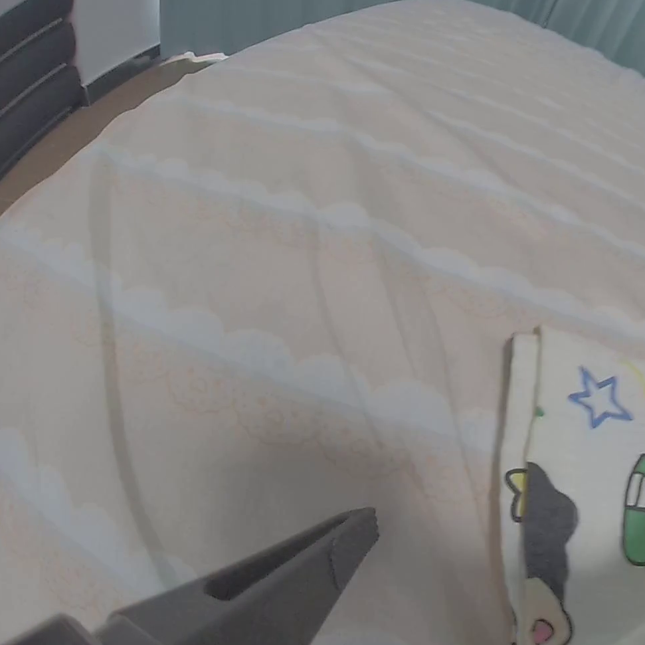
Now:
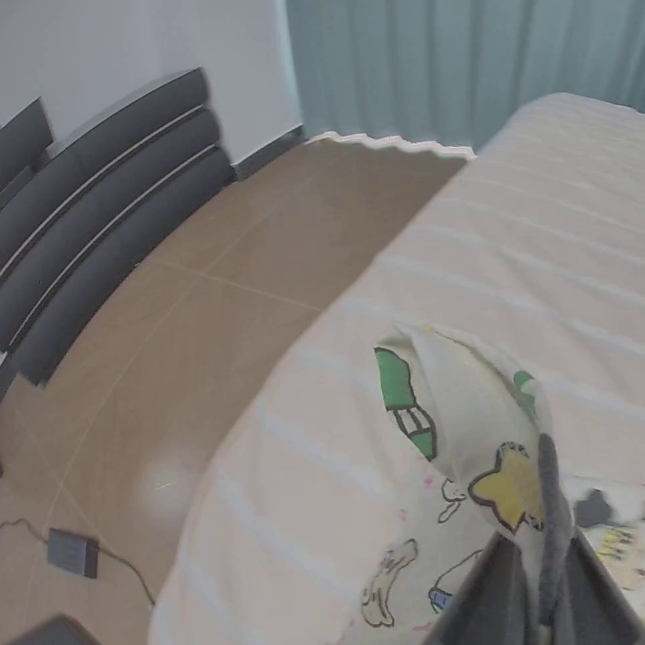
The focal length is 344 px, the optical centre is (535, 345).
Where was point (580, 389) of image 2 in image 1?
[427, 165]
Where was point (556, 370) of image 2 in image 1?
[392, 145]
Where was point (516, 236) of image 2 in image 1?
[364, 53]
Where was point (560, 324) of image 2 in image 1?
[406, 110]
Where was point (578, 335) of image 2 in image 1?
[431, 122]
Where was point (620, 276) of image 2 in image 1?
[493, 95]
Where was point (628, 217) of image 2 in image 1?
[507, 66]
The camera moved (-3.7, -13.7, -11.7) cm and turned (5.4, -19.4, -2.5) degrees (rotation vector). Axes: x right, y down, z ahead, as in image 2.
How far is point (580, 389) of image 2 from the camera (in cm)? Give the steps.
Same point in image 1: (427, 165)
Lens distortion: too large to triangulate
Depth by eye ≈ 33.2 cm
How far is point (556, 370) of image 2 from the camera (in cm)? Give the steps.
Same point in image 1: (392, 145)
Lens distortion: too large to triangulate
Depth by eye ≈ 34.1 cm
